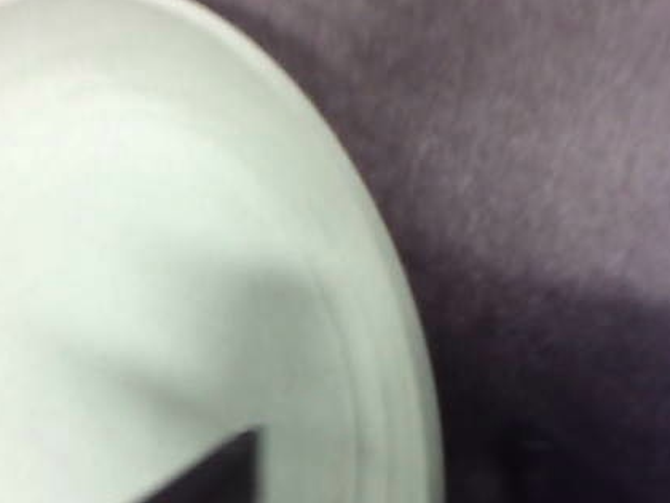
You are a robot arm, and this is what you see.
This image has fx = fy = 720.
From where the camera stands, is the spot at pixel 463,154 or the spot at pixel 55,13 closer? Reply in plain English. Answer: In the comparison between the spot at pixel 463,154 and the spot at pixel 55,13, the closer to the camera is the spot at pixel 463,154.
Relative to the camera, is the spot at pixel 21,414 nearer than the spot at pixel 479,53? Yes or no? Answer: No.
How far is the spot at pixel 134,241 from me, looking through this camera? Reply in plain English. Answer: The photo places the spot at pixel 134,241 at a depth of 17.7 centimeters.
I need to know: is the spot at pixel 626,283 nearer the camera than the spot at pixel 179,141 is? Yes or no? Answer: Yes.
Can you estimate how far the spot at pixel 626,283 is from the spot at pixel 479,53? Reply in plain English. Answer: Taking depth into account, the spot at pixel 479,53 and the spot at pixel 626,283 are 5.2 centimeters apart.
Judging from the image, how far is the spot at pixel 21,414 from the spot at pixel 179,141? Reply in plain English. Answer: A straight line from the spot at pixel 21,414 to the spot at pixel 179,141 would be 8.9 centimeters long.
